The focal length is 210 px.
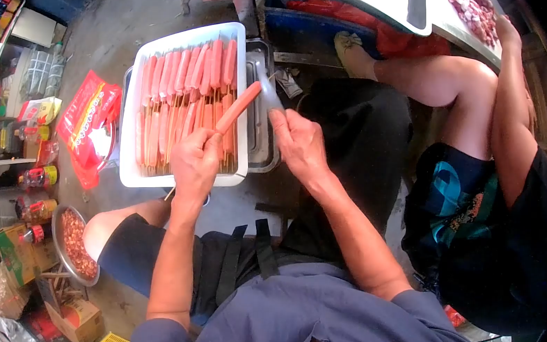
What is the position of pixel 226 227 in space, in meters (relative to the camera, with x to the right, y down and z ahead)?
(-0.164, 0.200, 0.724)

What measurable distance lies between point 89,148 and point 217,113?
500mm

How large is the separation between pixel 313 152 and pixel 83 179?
73.5cm

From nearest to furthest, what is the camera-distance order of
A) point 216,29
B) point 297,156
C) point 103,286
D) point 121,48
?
point 297,156 → point 216,29 → point 121,48 → point 103,286

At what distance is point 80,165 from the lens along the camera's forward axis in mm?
501

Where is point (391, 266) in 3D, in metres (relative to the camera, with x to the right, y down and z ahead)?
(0.200, 0.152, 0.290)

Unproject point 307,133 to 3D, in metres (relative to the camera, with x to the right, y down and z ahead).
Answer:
(0.050, -0.053, 0.300)

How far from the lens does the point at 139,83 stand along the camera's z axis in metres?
0.393

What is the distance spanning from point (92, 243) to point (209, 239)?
259mm

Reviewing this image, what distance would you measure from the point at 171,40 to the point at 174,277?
515 mm

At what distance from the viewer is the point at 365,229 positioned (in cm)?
30.2

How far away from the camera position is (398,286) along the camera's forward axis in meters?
0.274

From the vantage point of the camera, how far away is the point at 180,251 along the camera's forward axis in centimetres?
28.3

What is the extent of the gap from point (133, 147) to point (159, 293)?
31.1 centimetres

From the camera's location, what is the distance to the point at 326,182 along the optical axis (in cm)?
30.1

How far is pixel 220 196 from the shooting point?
2.496ft

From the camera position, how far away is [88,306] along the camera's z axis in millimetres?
726

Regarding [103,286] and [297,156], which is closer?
[297,156]

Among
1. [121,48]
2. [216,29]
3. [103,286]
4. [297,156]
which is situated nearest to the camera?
[297,156]

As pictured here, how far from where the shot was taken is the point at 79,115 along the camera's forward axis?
498mm

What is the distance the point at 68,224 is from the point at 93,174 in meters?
0.493
